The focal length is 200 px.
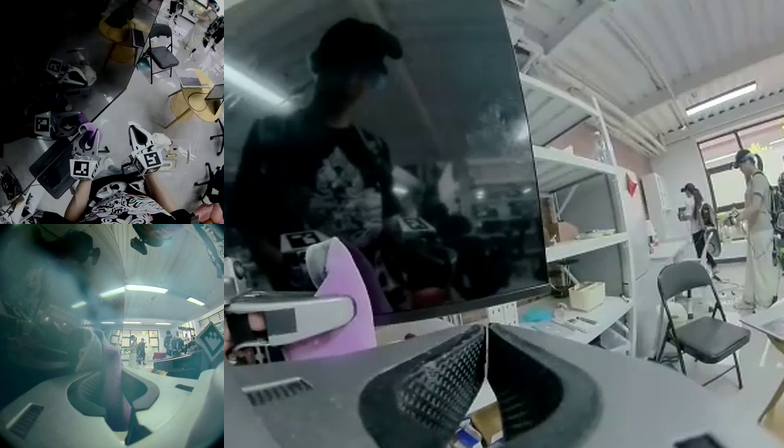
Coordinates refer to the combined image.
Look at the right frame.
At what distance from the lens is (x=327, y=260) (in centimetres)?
14.3

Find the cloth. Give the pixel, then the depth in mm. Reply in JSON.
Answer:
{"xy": [358, 311], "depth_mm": 142}

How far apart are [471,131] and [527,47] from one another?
176.8cm

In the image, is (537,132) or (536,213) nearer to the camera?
(536,213)

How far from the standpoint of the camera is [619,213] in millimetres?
1294

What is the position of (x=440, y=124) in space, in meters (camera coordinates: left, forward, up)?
(0.074, 0.216, 0.120)

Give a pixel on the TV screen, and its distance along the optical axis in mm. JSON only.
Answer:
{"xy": [431, 123], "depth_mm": 211}

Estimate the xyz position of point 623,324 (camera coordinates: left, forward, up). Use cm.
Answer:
(-88.2, 124.6, -72.3)

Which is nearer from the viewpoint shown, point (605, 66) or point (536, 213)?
point (536, 213)

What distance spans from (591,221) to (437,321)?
1.291 metres

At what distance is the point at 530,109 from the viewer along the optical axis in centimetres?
115.2

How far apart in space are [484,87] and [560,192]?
1514 mm

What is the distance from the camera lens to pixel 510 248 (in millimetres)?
241

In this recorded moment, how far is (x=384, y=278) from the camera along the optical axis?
0.182 meters

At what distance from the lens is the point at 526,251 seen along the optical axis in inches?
9.80

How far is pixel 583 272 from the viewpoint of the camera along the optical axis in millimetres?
1539

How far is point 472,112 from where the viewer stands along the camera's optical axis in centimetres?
23.2

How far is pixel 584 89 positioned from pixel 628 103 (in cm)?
145.9

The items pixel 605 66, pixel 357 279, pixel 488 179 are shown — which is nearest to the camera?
pixel 357 279
